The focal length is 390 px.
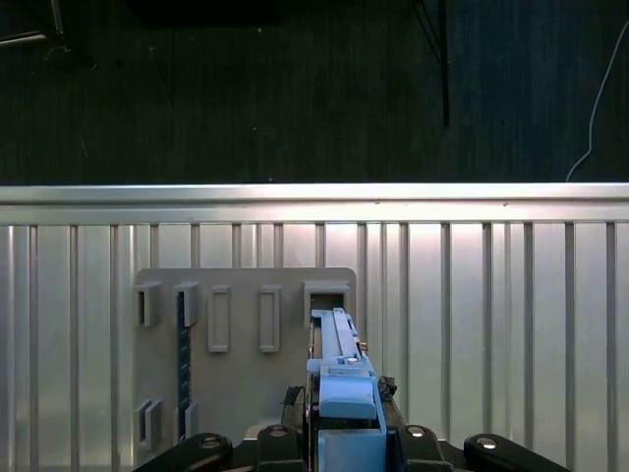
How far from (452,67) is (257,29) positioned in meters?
0.605

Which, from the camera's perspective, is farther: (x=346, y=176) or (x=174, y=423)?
(x=346, y=176)

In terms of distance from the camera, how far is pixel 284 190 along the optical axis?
0.367m

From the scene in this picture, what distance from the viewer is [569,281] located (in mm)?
368

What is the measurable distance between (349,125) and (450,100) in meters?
0.316

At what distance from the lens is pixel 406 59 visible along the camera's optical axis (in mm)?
1171

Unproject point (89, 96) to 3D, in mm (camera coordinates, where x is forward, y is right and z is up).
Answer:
(1181, -690, 441)

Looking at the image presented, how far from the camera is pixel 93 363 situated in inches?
14.56

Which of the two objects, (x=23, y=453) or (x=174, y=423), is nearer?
(x=174, y=423)

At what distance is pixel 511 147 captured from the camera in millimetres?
1172

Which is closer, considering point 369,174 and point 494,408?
point 494,408

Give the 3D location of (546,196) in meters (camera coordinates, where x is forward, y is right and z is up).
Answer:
(0.368, 0.222, 0.042)

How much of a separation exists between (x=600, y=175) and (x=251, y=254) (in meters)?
1.248

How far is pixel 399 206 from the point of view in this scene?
1.212ft

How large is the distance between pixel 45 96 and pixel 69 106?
8.0 centimetres

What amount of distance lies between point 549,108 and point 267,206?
3.832 feet

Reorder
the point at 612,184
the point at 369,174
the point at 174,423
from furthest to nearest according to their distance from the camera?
the point at 369,174 → the point at 612,184 → the point at 174,423

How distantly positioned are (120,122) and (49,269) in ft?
3.155

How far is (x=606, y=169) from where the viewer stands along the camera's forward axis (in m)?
1.172

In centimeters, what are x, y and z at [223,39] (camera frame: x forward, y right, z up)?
(117.4, -27.7, 61.0)

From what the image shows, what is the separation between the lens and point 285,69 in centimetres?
117.4

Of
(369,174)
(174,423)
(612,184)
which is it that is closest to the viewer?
(174,423)

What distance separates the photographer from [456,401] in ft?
1.212
